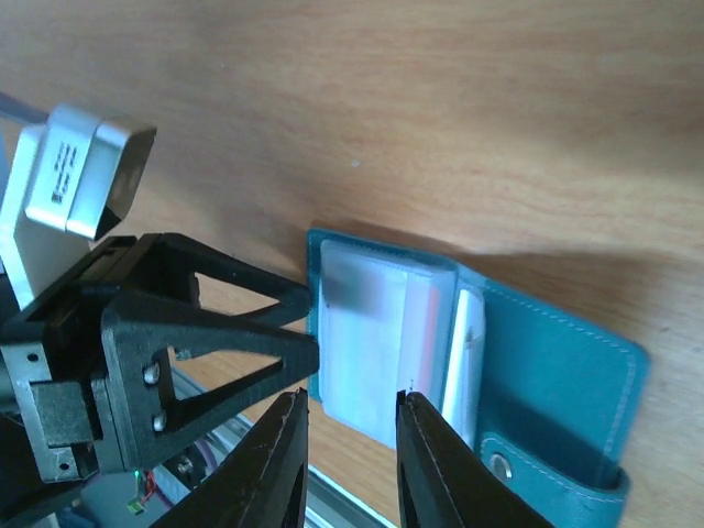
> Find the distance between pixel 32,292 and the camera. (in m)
0.155
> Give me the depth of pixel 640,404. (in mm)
153
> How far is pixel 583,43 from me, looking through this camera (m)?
0.135
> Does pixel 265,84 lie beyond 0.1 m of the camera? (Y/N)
Y
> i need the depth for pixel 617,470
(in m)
0.132
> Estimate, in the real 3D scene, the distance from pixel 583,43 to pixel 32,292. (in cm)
20.6
